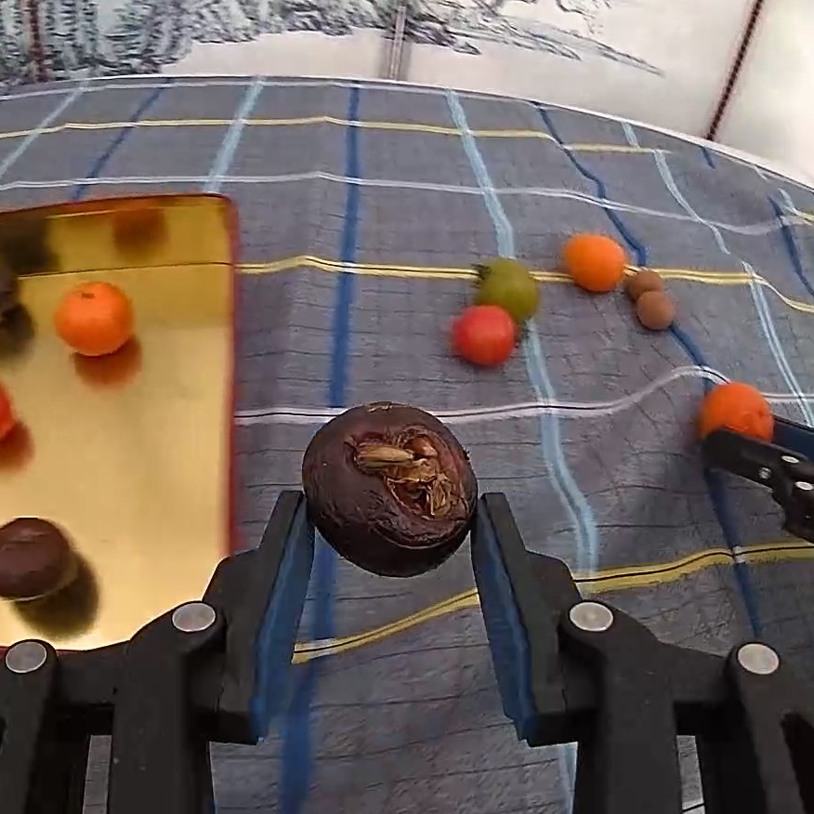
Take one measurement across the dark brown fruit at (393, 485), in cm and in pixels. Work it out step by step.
True span ≈ 3.3 cm
Opposite edges: (327, 540), (453, 437)
Span in the image = √((453 - 327)² + (540 - 437)²) = 163 px
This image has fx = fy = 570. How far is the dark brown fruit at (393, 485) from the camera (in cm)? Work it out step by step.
Depth = focal length · true span / span in the image = 570 · 3.3 / 163 = 11.5 cm
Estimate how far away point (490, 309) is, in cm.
28.6
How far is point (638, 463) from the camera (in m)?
0.232
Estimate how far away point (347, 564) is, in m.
0.212
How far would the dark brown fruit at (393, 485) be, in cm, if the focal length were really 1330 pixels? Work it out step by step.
Depth = focal length · true span / span in the image = 1330 · 3.3 / 163 = 26.9 cm
